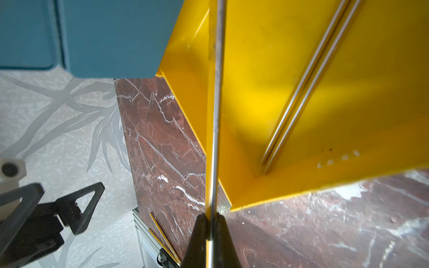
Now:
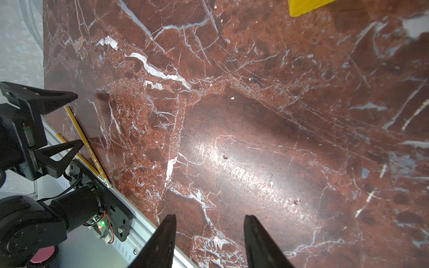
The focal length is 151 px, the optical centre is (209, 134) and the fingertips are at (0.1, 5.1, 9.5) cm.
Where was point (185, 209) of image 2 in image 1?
out of view
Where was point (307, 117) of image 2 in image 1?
[299, 246]
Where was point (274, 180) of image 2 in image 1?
out of view
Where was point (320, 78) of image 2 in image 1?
[295, 218]
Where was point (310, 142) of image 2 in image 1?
[310, 266]
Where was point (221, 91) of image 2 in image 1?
[234, 217]
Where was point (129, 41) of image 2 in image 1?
[173, 179]
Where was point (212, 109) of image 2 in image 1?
[233, 228]
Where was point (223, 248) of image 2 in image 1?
out of view
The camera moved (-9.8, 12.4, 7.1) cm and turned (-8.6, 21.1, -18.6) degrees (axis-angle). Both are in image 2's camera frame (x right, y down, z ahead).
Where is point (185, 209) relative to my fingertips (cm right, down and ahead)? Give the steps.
Same point in image 1: out of view, so can't triangulate
Estimated depth ≈ 22.9 cm
Right of the camera ≈ -3.7 cm
Down from the camera ≈ 10.6 cm
From the fingertips = (right, down, depth) − fingertips = (-3.7, 10.6, 22.9) − (0.1, 5.1, 9.5) = (-3.8, 5.5, 13.4) cm
Between the fingers? no
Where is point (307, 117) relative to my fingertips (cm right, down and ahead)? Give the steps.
Same point in image 1: (299, 246)
Lens distortion: small
With the camera's turn undone = (299, 246) rotated by (8.6, -21.1, 18.6) degrees = (202, 217)
Shift in x = 202 − 307 = -105 px
Pixels from centre = 202 − 209 = -7 px
Depth = (focal length × move right − pixels from centre × move ahead) / shift = (151 × (-9.8) − (-7) × 7.1) / (-105) = (-1479.8 − (-49.7)) / (-105) = -1430.1 / (-105) = 13.6 cm
Right of the camera = (x − centre x) × depth / focal length = (307 − 209) × 13.6 / 151 = 8.8 cm
Down from the camera = (y − centre y) × depth / focal length = (117 − 134) × 13.6 / 151 = -1.5 cm
From the fingertips = (right, down, depth) − fingertips = (8.8, -1.5, 13.6) − (0.1, 5.1, 9.5) = (8.7, -6.6, 4.1) cm
Between the fingers? no
